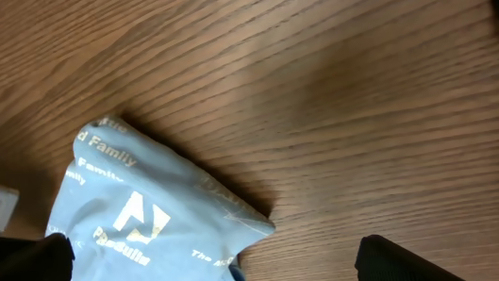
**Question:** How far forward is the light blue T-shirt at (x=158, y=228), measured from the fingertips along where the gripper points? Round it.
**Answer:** roughly 0.12 m

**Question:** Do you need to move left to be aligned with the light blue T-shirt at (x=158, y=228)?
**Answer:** yes

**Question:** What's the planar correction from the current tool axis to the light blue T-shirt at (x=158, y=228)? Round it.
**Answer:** left by 0.05 m and down by 0.10 m

